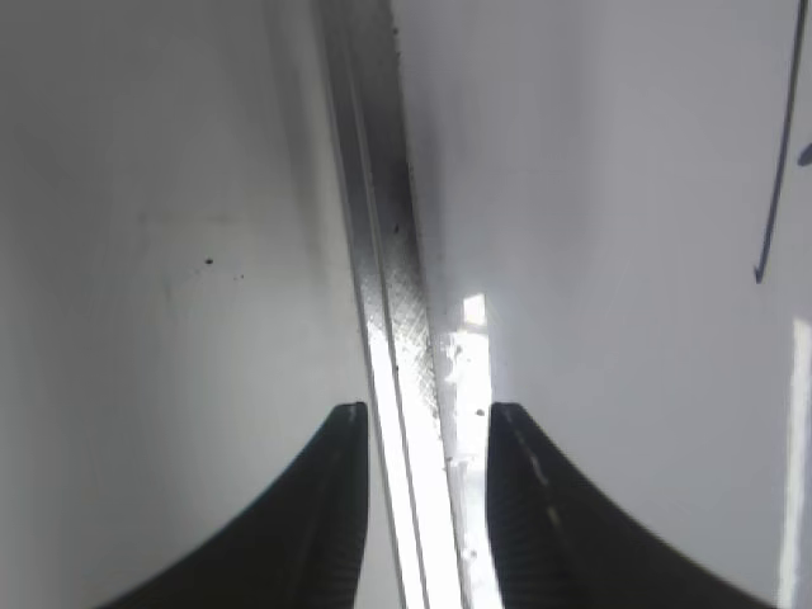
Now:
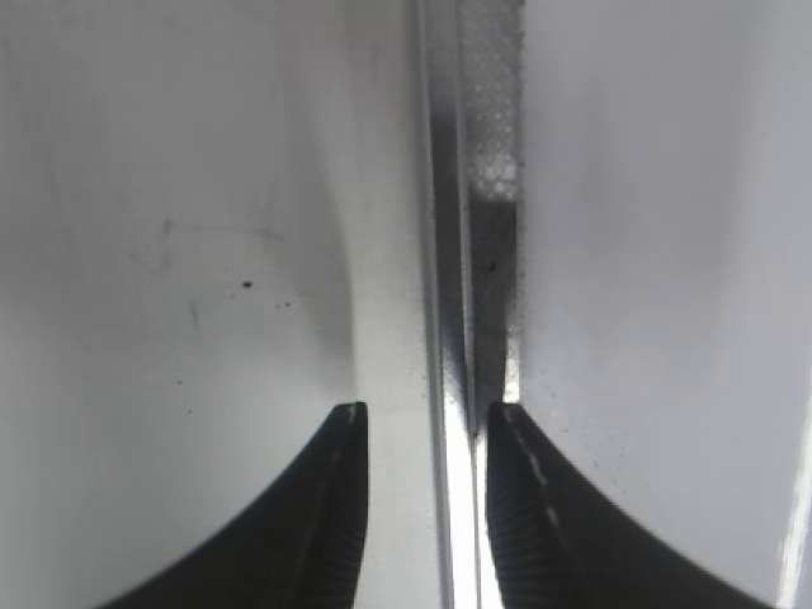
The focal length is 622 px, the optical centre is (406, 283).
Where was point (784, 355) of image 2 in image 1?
[640, 296]
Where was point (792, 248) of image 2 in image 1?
[632, 208]
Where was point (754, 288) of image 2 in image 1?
[608, 242]
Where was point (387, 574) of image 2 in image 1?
hidden
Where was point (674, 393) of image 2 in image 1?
[557, 332]
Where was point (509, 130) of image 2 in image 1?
[405, 128]
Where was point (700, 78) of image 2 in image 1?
[544, 82]
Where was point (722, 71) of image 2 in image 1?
[559, 76]
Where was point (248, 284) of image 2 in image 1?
[209, 261]
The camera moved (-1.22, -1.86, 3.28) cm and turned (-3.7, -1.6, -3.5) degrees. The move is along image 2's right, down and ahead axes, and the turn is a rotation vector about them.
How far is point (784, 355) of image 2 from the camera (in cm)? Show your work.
In image 1: (640, 296)
Lens distortion: small
Corrected for the turn = (640, 296) rotated by (3.7, 1.6, 3.5) degrees = (660, 271)
Parallax in x = 660 - 784 = -124 px
Pixels from centre = 660 - 406 = 254 px
Depth = (focal length · move right - pixels from centre · move ahead) / parallax = (622 · (-1.22) - 254 · 3.28) / (-124) = (-758.84 - 833.12) / (-124) = -1591.96 / (-124) = 12.8 cm
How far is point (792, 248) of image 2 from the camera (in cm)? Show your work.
In image 1: (632, 208)
Lens distortion: small
Corrected for the turn = (632, 208) rotated by (3.7, 1.6, 3.5) degrees = (660, 181)
Parallax in x = 660 - 792 = -132 px
Pixels from centre = 660 - 406 = 254 px
Depth = (focal length · move right - pixels from centre · move ahead) / parallax = (622 · (-1.22) - 254 · 3.28) / (-132) = (-758.84 - 833.12) / (-132) = -1591.96 / (-132) = 12.1 cm
